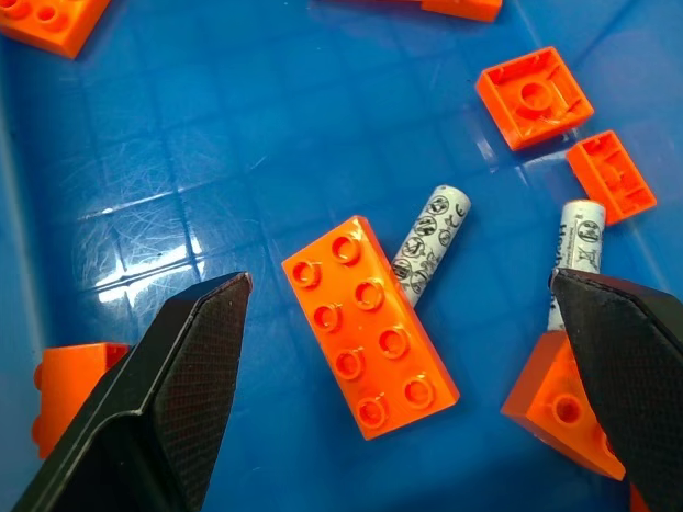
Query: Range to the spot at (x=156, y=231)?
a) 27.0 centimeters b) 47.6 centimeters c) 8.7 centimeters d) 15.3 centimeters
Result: d
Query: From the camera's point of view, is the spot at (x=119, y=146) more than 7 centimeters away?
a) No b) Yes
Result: b
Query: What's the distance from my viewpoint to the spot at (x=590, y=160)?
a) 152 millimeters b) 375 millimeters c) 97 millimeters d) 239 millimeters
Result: a
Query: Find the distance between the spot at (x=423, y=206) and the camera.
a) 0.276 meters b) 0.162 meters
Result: b
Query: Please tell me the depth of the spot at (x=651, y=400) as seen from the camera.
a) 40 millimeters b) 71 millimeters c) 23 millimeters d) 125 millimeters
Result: b
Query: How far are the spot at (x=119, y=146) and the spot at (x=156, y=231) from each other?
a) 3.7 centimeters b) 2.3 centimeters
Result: a
